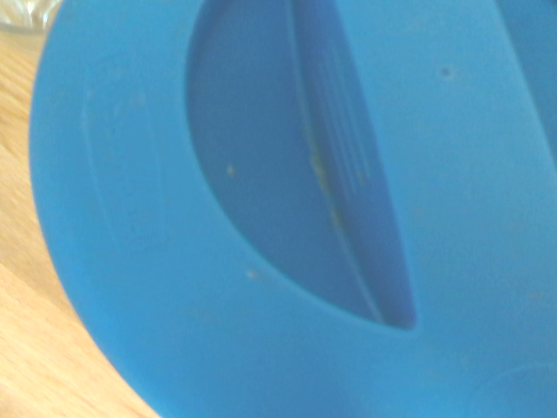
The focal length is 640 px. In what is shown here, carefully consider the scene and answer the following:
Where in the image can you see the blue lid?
(337,230)

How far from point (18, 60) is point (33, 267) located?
11.3 centimetres

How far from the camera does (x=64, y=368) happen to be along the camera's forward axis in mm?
362

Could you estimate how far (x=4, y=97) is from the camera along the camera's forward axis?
35.4 cm

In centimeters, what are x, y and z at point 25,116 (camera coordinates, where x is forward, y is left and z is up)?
(35.6, 13.9, 5.1)

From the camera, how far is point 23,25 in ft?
1.167

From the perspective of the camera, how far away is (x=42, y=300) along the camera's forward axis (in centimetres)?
36.0

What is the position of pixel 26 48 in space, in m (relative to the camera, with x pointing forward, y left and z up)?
(0.355, 0.138, 0.088)

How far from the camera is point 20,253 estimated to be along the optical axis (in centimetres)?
35.8

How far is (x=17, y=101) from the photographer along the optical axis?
1.166ft

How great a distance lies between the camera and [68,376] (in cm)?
36.2

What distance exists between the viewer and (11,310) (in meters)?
0.357
